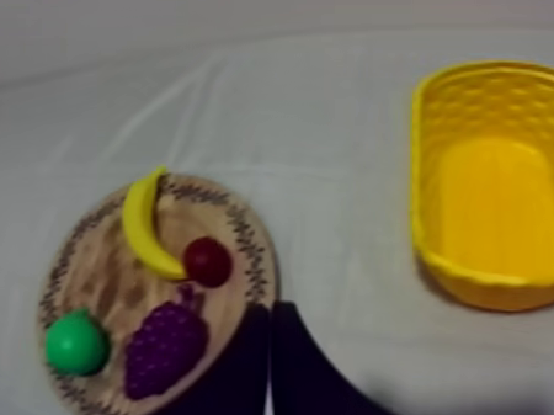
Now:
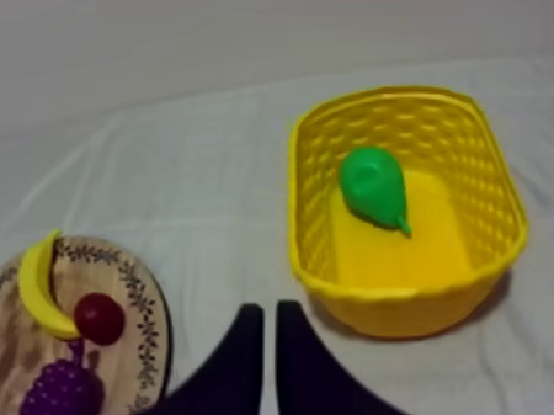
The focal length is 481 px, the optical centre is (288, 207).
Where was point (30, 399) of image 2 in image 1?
[137, 341]
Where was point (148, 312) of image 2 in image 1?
[256, 259]
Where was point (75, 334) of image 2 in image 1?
[182, 276]
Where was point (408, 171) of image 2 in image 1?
[513, 143]
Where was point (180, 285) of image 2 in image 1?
[288, 233]
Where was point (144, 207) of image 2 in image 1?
[253, 149]
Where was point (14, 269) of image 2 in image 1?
[115, 203]
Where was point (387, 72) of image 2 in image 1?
[498, 32]
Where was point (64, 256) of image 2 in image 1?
[168, 194]
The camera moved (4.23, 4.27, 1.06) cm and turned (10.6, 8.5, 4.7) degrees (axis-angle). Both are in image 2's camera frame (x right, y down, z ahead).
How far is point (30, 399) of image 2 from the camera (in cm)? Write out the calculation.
Match in image 1: (137, 341)
Lens distortion: too large to triangulate
Estimated depth: about 36.2 cm
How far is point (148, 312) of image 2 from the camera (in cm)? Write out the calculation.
Match in image 1: (256, 259)
Lens distortion: too large to triangulate
Estimated depth: about 44.3 cm
